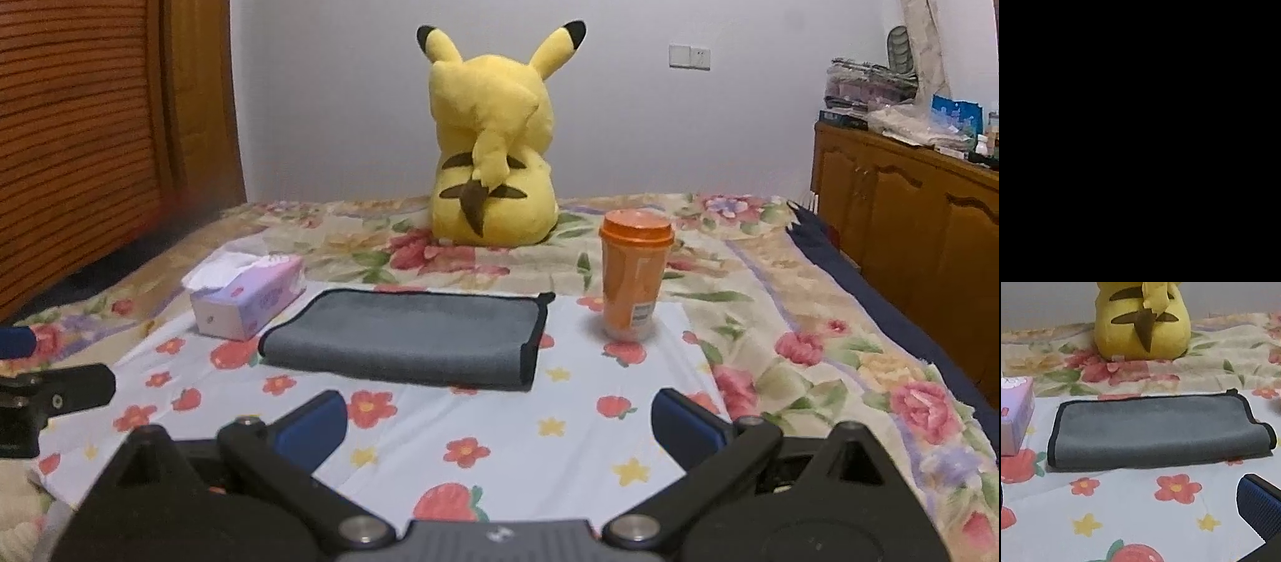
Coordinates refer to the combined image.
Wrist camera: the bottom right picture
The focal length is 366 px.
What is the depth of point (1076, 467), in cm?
45.2
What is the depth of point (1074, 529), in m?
0.360
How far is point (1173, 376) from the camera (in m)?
0.776
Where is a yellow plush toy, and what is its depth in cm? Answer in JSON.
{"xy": [1143, 290], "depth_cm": 79.4}
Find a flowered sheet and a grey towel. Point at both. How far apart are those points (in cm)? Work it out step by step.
Flowered sheet: pixel (1134, 515), depth ≈ 37.8 cm
Grey towel: pixel (1158, 434), depth ≈ 50.2 cm
Gap in the image plane ≈ 8.3 cm
Depth gap = 50.2 - 37.8 = 12.4 cm
Straight-line distance = sqrt(gap in the image plane^2 + depth gap^2) = sqrt(8.3^2 + 12.4^2) = 14.9 cm
